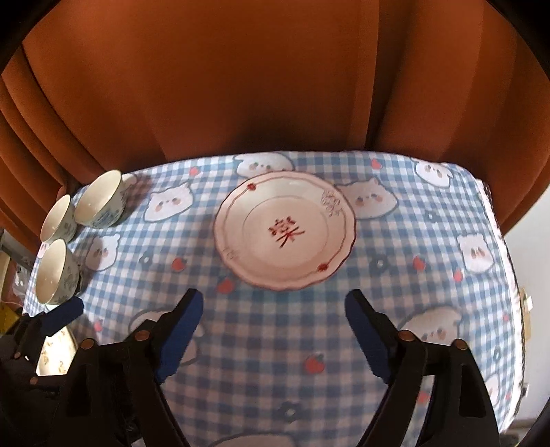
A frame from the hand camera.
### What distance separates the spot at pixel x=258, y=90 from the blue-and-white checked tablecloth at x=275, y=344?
The distance is about 33.9 centimetres.

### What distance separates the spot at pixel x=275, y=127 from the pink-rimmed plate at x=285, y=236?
The distance is about 19.1 centimetres.

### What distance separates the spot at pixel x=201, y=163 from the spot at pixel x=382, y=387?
The distance is about 44.7 centimetres.

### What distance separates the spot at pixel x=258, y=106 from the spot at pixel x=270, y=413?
The distance is about 41.1 centimetres.

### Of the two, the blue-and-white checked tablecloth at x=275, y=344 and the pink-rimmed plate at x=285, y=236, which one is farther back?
The pink-rimmed plate.

